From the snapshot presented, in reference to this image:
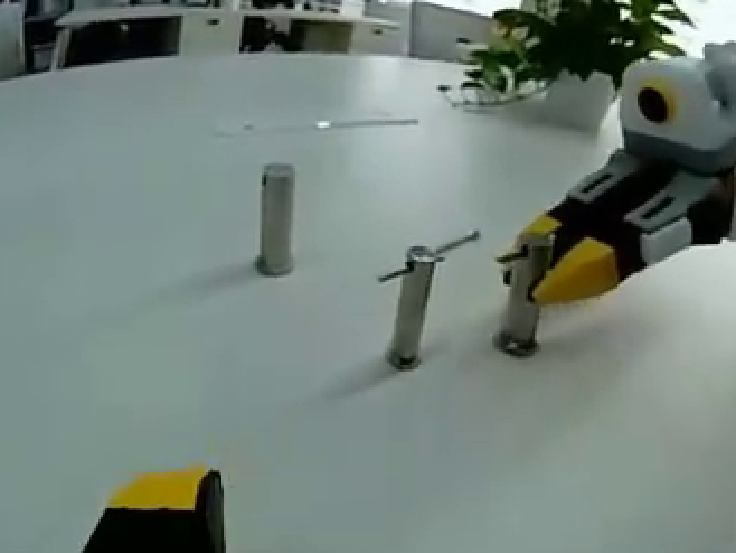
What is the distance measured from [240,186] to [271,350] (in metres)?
0.20

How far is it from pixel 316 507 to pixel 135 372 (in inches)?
4.38

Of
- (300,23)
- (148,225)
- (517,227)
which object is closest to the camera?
(148,225)

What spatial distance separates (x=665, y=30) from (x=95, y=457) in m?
1.05

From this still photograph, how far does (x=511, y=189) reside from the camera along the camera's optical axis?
48.1 centimetres

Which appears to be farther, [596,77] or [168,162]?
[596,77]

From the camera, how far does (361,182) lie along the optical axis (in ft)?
1.44

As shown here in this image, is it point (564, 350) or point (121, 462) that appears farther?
point (564, 350)

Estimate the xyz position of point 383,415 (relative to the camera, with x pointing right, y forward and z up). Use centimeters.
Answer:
(0.6, 21.2, -6.3)

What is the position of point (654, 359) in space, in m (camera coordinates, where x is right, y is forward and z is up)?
(0.183, 0.263, -0.056)

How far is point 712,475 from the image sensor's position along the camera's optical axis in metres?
0.18

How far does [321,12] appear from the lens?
10.838 ft

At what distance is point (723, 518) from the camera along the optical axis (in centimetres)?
15.9

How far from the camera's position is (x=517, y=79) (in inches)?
30.90

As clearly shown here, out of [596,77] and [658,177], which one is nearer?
[658,177]

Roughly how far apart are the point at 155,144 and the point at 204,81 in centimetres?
33.0

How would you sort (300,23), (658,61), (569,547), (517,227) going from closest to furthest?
(569,547)
(658,61)
(517,227)
(300,23)

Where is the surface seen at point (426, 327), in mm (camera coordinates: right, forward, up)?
(33, 271, -30)

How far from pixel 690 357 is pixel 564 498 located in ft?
0.55

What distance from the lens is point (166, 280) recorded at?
27.5 centimetres

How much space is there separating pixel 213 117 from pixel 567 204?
46.2 cm

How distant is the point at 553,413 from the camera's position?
221 millimetres

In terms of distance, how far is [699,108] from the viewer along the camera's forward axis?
20.3 centimetres
